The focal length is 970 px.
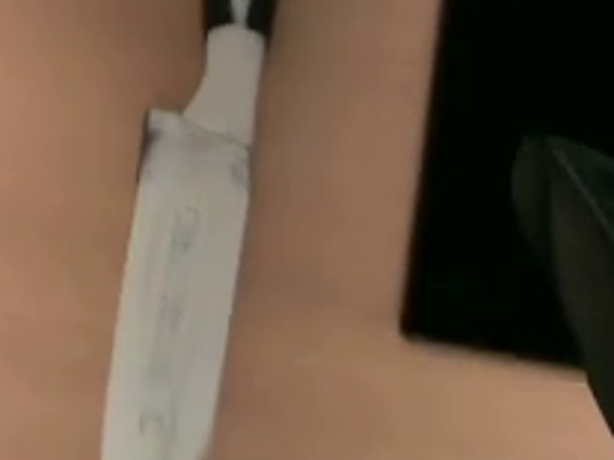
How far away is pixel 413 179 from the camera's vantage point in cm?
41.5

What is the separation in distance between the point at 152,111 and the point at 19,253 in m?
0.08

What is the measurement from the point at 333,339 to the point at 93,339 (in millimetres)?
94

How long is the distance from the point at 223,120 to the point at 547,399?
163 millimetres

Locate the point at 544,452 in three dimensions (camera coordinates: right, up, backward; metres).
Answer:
(0.085, -0.083, -0.398)

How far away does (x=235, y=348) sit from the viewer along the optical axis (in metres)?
0.39

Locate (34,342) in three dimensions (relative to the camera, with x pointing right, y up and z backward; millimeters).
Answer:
(-109, -45, -380)

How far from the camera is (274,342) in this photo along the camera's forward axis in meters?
0.39

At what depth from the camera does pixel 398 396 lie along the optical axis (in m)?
0.40

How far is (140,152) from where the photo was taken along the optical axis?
0.40 meters

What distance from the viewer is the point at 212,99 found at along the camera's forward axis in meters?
0.40

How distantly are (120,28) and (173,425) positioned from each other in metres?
0.17

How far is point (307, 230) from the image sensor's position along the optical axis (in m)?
0.41

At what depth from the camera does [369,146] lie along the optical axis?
0.42m

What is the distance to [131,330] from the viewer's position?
377 mm

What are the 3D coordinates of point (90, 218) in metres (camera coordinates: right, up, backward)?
(-0.089, 0.005, -0.396)

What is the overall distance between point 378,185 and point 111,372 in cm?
13.2
